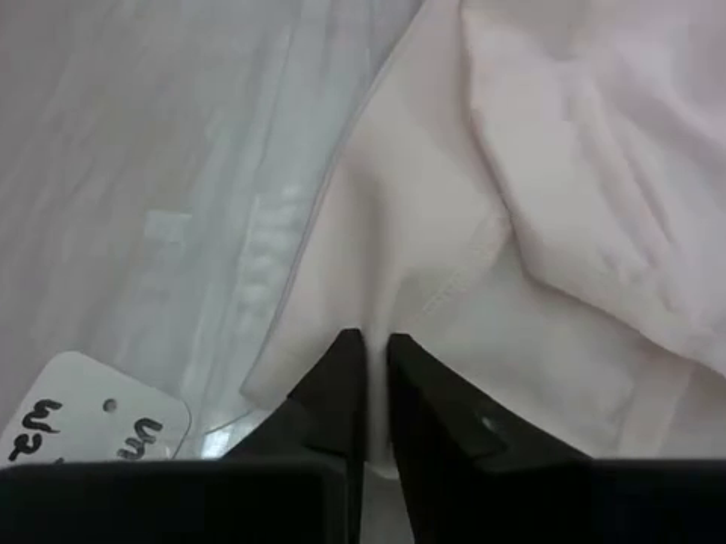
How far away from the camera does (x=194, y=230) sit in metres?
0.112

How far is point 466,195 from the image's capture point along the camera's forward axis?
0.392 ft

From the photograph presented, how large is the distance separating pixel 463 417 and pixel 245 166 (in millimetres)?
79

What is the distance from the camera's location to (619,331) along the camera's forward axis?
0.118 m

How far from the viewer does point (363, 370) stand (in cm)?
8.9

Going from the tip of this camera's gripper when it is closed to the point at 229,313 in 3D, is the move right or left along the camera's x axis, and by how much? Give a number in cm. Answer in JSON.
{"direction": "left", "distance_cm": 3.3}

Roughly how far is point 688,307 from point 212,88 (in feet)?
0.412

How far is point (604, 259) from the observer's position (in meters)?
0.118

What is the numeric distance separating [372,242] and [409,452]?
49 mm

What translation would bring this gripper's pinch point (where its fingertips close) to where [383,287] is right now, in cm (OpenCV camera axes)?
(0.2, -1.7, 0.3)

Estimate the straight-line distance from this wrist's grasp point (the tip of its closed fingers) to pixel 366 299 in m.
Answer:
0.014

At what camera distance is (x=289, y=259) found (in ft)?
0.371

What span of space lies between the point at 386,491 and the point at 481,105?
93mm

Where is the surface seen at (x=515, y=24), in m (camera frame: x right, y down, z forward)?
(0.039, -0.064, 0.129)

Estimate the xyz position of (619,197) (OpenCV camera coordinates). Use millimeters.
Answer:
(62, -18, 122)

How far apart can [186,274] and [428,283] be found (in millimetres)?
56

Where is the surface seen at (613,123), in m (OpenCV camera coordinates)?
(0.062, -0.037, 0.126)

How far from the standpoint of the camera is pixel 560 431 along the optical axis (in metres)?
0.115

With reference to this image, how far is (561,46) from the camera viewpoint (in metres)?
0.129

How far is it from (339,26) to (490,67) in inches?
1.59

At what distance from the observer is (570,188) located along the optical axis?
0.122 meters
